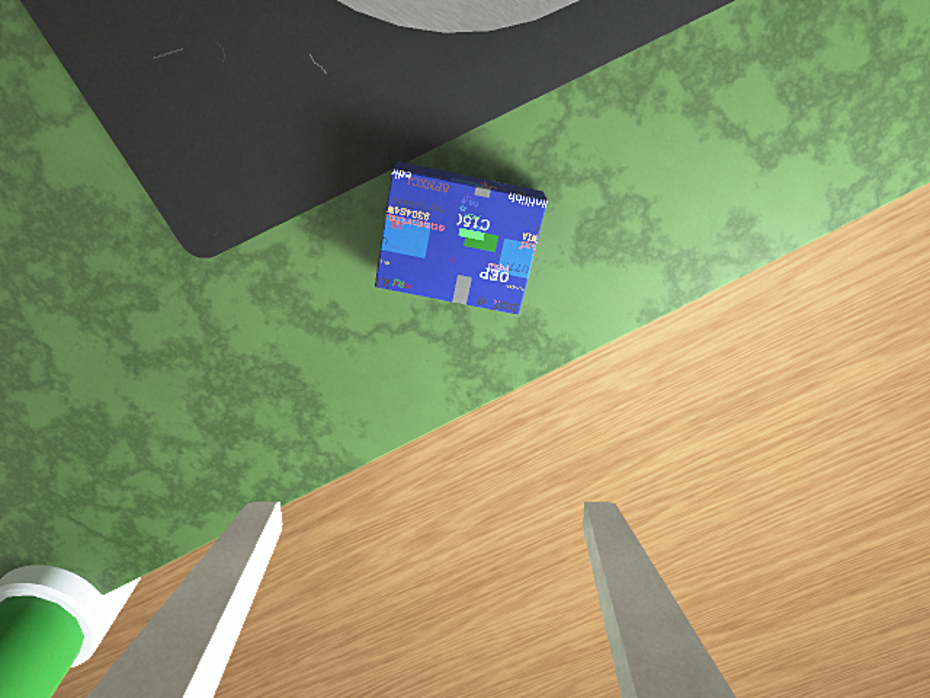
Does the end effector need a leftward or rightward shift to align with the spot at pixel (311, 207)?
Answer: Left.
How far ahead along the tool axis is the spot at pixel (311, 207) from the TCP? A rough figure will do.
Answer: 28cm.
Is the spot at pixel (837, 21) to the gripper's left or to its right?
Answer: Right.
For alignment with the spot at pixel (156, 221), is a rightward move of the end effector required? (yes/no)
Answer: No.
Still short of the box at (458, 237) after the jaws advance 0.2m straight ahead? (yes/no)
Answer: Yes.
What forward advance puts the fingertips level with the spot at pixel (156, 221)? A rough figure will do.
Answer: 28cm.
